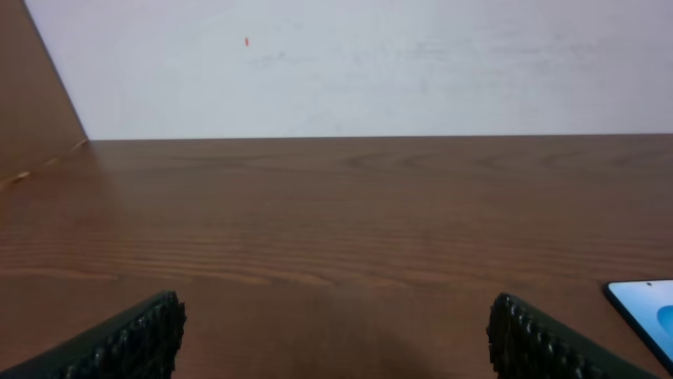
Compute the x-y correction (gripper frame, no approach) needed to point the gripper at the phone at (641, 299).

Right by 25.2 centimetres; down by 13.2 centimetres

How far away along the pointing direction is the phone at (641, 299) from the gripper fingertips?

Roughly 14.2 centimetres

